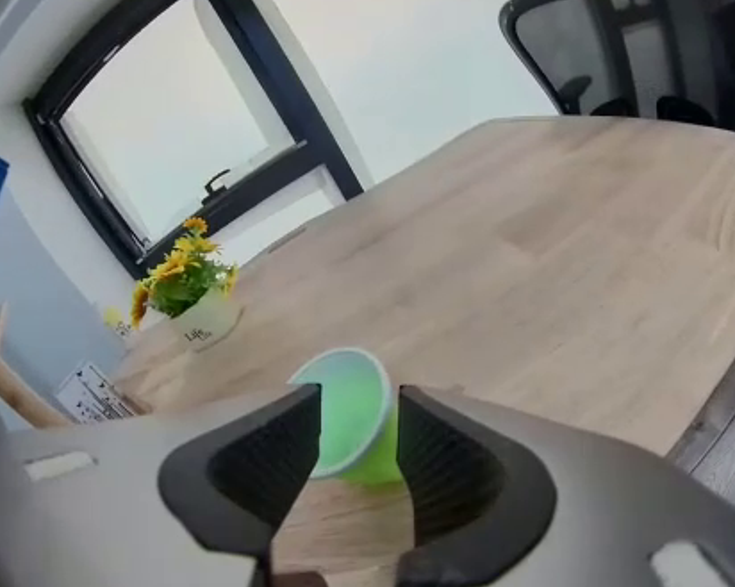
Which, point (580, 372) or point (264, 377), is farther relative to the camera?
point (264, 377)

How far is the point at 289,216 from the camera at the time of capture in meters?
0.981

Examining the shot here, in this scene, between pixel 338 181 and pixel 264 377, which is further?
pixel 338 181

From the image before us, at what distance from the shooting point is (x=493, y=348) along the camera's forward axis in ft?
0.652

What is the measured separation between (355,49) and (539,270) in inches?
37.96

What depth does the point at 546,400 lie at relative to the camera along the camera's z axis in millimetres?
152

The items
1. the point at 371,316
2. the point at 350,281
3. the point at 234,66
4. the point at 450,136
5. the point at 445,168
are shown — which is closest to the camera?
the point at 371,316

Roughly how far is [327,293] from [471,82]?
1.033m

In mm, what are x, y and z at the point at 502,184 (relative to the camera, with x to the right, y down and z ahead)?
(206, -160, 361)

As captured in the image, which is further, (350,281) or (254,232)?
(254,232)

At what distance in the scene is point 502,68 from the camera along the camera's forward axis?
799 millimetres

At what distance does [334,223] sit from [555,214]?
444mm

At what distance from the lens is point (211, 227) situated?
2.982ft

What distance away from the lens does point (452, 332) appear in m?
0.229

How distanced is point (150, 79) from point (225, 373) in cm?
107.1

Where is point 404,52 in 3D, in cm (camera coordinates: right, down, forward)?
(13.7, -85.0, 72.8)

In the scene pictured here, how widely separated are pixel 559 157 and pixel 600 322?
12.27 inches

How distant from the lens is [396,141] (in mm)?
897

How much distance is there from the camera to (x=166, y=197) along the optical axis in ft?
2.844

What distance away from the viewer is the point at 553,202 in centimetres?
27.3

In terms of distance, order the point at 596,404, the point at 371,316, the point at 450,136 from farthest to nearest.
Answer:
the point at 450,136 > the point at 371,316 > the point at 596,404

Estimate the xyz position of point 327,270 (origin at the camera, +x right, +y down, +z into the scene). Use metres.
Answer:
(-0.065, -0.037, 0.432)

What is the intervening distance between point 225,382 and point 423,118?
40.27 inches
